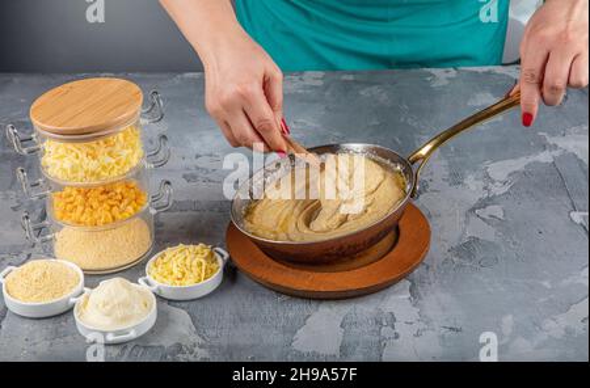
Q1. In the real world which is larger: the wooden jar lid or the glass jar at (91,131)? Tell me briefly.
A1. bigger is the glass jar

Q2. Where along the depth axis is the copper pan, counting from the camera (metres)? Tell me briefly.
A2. Approximately 1.49 meters.

Q3. For my lab report, what is the width of the stacked glass jar at (95,173) (metres)? Tell me briefly.
A3. Maybe 0.16 meters.

